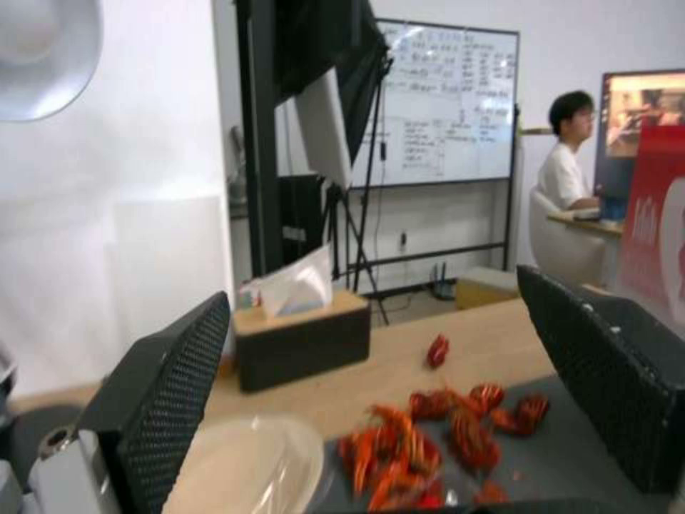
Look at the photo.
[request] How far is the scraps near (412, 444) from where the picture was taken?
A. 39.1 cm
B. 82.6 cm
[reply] A
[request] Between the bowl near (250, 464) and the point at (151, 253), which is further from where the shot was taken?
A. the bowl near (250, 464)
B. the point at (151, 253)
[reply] B
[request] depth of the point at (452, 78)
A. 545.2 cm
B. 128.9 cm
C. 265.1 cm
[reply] C
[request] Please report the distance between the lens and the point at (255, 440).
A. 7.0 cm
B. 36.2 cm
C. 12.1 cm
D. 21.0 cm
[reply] B
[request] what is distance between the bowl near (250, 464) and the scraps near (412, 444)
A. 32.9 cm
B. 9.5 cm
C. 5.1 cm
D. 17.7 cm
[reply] D
